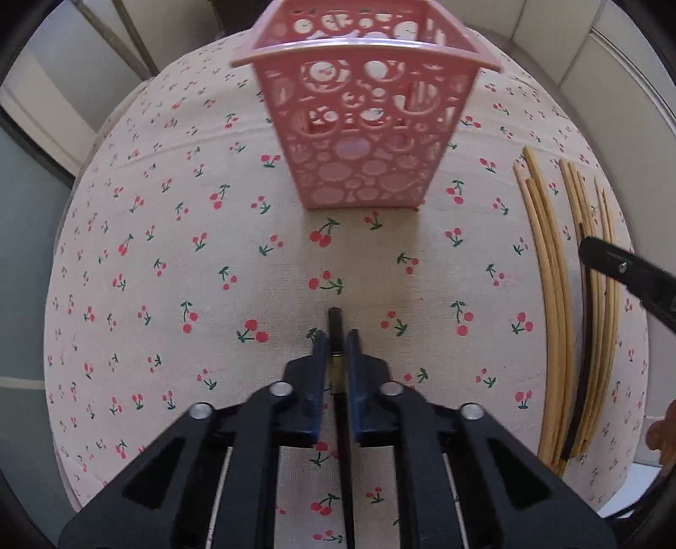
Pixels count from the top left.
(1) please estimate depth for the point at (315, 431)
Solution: Approximately 6.5 centimeters
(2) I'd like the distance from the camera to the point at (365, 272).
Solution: Approximately 13.8 centimeters
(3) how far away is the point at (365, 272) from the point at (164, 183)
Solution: Approximately 16.6 centimeters
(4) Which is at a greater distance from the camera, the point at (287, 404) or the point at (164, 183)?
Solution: The point at (164, 183)
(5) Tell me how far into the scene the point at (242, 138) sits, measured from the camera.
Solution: Approximately 16.7 centimeters
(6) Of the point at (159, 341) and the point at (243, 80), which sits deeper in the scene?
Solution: The point at (243, 80)
